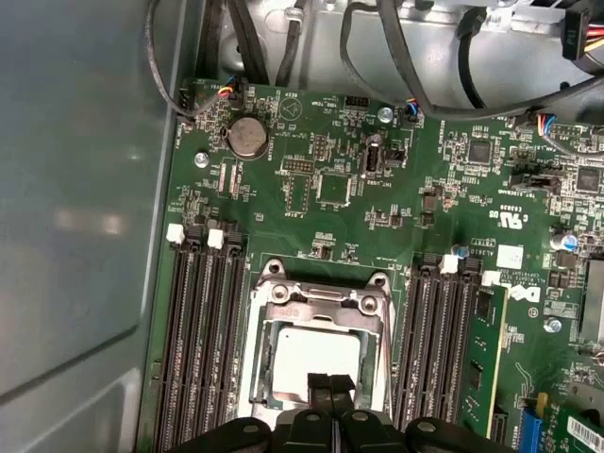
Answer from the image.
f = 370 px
What's the distance between the point at (301, 304) and the point at (334, 41) (cm)?
Answer: 15
How far away does the point at (334, 41) sit from the point where this was shot (cm)?
Answer: 21
is the camera less than 34 cm away from the point at (424, 373)
Answer: Yes
Report the depth value at the point at (161, 210). I need it in cm.
Answer: 20
depth from camera for the point at (336, 256)
I need it in cm.
Answer: 20
Estimate the camera's range to the point at (518, 242). I need it in cm.
Answer: 20
